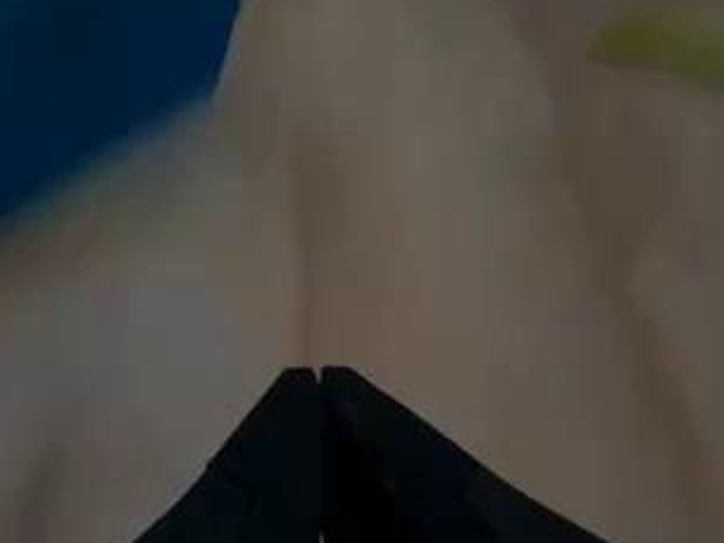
Estimate the distance from the camera to the surface at 34,32. Reply in plain English.

The camera sees the surface at 34,32 at a depth of 243 millimetres.

Farther one, the surface at 65,146 or the surface at 32,329? Reply in plain English.

Between the surface at 65,146 and the surface at 32,329, the more distant from the lens is the surface at 65,146.

how far the surface at 65,146 from the surface at 303,82
Reply in plain English.

Taking depth into account, the surface at 65,146 and the surface at 303,82 are 128 millimetres apart.

What is the depth value of the surface at 303,82? Reply in plain English.

The surface at 303,82 is at a depth of 369 millimetres.

i need the depth for the surface at 327,258
Reply in plain English.

The surface at 327,258 is at a depth of 296 millimetres.

Looking at this photo, would you say the surface at 327,53 is nearer to the camera than the surface at 132,244? Answer yes or no.

no

Measure the straight-line distance from the surface at 32,329 to the surface at 132,244. Reply in plain English.

Between the surface at 32,329 and the surface at 132,244, the distance is 52 millimetres.

